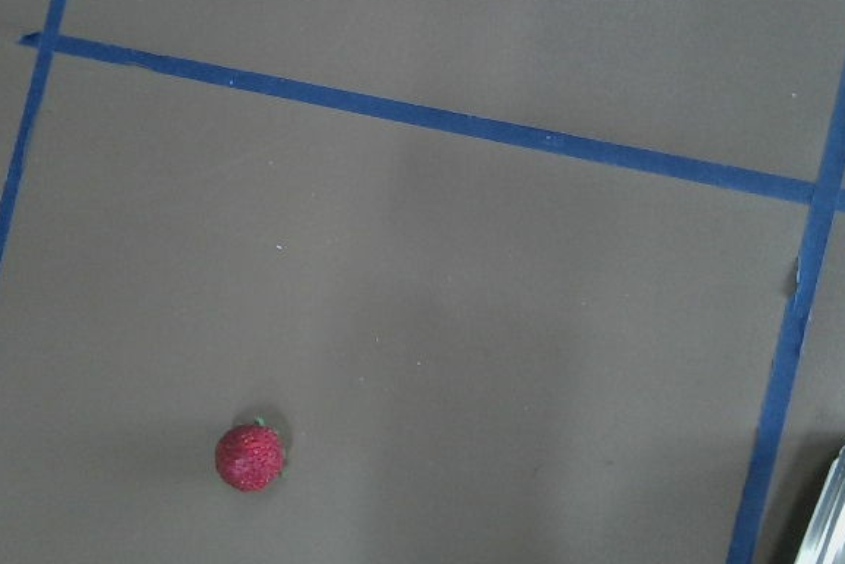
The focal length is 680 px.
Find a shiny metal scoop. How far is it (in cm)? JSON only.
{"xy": [842, 554], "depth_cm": 27.7}
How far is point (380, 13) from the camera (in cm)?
33.6
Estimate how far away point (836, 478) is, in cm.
28.3
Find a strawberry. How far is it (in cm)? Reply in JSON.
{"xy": [249, 451], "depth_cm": 31.2}
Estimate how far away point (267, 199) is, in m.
0.344
